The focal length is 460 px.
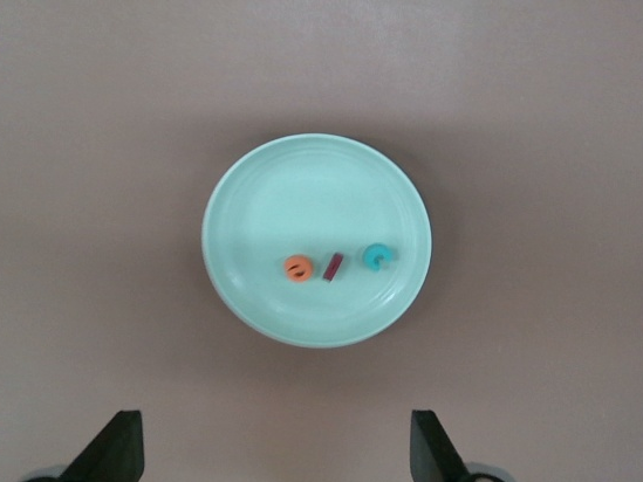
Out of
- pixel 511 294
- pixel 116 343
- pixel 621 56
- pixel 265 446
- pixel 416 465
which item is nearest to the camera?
pixel 416 465

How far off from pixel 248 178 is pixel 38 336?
304 mm

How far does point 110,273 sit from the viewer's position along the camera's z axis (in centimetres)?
44.4

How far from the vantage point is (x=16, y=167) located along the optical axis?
1.344 feet

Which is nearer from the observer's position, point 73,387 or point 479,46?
point 479,46

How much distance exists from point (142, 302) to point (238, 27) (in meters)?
0.276

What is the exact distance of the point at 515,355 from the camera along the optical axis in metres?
0.448

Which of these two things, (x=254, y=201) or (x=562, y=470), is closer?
(x=254, y=201)

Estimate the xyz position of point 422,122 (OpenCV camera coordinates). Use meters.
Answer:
(0.082, -0.097, 0.375)

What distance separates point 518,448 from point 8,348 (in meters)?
0.569

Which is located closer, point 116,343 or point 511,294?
point 511,294

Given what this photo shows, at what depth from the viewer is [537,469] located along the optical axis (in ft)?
1.638

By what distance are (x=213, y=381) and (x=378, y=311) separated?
0.658 feet

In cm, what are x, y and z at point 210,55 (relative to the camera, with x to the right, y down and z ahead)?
(-9.0, -15.0, 36.6)

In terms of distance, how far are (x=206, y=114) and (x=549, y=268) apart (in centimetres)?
33.2

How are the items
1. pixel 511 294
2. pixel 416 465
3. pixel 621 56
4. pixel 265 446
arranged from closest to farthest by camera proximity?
pixel 416 465 < pixel 621 56 < pixel 511 294 < pixel 265 446

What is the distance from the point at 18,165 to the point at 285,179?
9.83 inches

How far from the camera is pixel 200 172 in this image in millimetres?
402

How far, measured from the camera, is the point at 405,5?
13.57 inches

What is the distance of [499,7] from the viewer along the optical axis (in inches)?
13.46

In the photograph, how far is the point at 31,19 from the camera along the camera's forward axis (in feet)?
1.190

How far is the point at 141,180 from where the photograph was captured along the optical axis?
1.338 ft

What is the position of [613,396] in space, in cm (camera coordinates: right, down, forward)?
(29.2, 15.6, 45.8)
